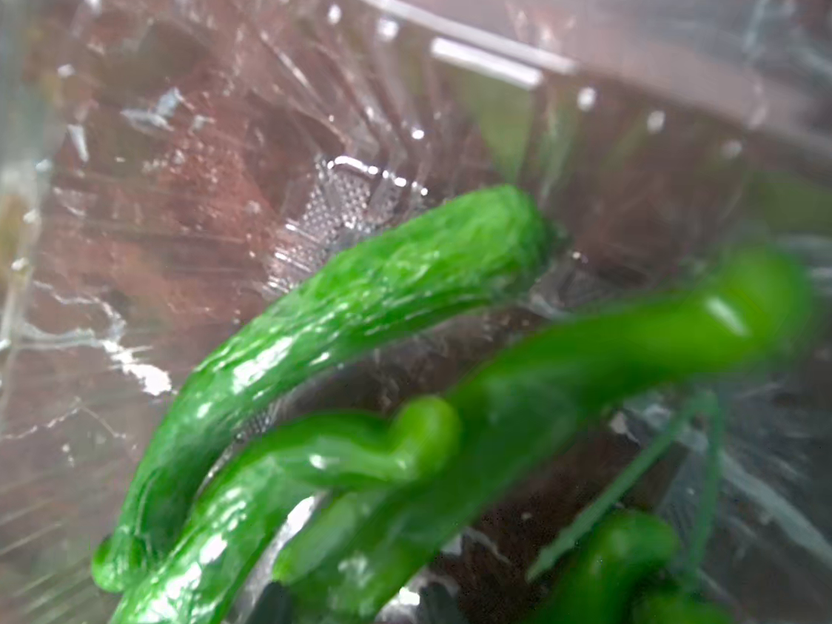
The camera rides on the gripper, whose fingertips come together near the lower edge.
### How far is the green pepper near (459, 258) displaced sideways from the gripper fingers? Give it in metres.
right by 0.017

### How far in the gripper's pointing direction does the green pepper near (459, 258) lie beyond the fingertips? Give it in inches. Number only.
0.5

